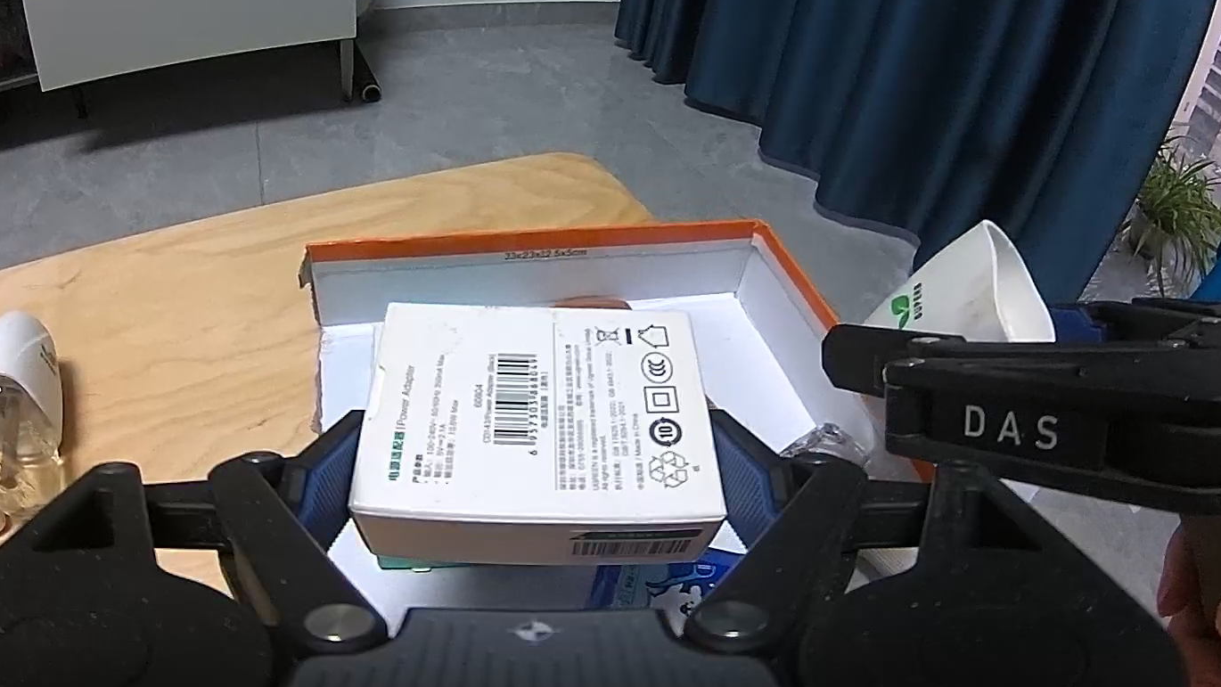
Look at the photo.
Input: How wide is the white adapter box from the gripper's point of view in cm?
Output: 7.2 centimeters
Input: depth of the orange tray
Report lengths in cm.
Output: 30.9 centimeters
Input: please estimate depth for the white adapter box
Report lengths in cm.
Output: 13.4 centimeters
